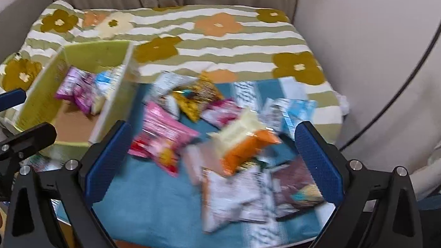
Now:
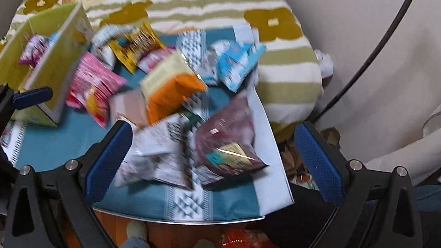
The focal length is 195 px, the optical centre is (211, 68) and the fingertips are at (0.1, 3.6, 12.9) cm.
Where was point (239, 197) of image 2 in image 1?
[304, 222]
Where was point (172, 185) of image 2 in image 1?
[250, 222]
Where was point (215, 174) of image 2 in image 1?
[294, 208]
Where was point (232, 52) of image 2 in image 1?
[293, 108]
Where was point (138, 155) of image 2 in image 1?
[236, 203]
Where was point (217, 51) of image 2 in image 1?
[281, 108]
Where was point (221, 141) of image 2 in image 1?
[301, 183]
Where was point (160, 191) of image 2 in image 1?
[238, 228]
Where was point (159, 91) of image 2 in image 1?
[240, 146]
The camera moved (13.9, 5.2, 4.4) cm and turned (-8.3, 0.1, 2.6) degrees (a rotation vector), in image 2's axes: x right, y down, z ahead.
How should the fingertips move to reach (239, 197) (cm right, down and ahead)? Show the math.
In image 1: (304, 222)
Lens distortion: too large to triangulate
Estimated depth ≈ 22.9 cm
Right of the camera ≈ 4.0 cm
Down from the camera ≈ 18.2 cm
From the fingertips = (right, down, depth) - fingertips = (4.0, 18.2, 22.9) - (0.1, 3.6, 12.9) = (3.9, 14.6, 10.0) cm
Between the fingers? no
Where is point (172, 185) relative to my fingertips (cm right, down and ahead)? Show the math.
In image 1: (250, 222)
Lens distortion: too large to triangulate
Estimated depth ≈ 25.4 cm
Right of the camera ≈ -6.0 cm
Down from the camera ≈ 18.0 cm
From the fingertips = (right, down, depth) - fingertips = (-6.0, 18.0, 25.4) - (0.1, 3.6, 12.9) = (-6.1, 14.4, 12.5) cm
Between the fingers? no
